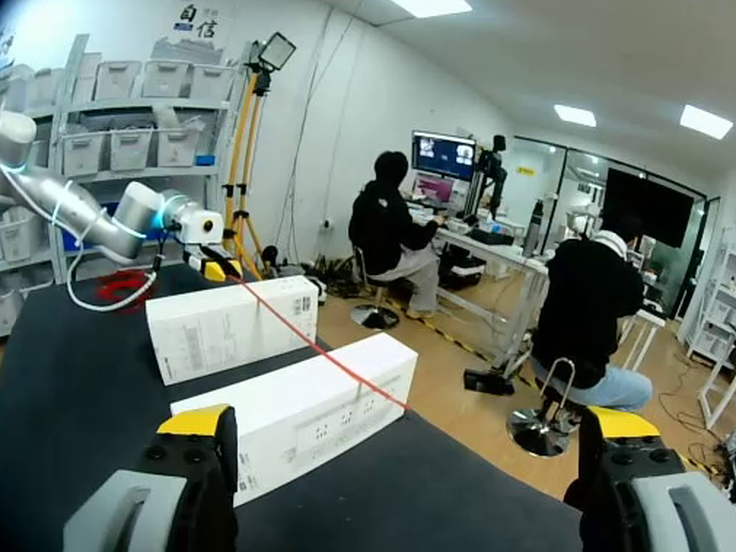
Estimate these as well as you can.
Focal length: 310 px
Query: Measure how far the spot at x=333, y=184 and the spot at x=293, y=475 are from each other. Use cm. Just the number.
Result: 295.1
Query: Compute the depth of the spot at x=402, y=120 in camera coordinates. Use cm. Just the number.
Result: 326.7
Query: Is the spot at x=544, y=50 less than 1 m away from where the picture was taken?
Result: No.
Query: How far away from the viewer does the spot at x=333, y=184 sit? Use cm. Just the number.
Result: 298.7
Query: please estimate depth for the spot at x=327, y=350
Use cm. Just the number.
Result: 52.5
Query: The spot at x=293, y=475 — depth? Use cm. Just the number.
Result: 27.4
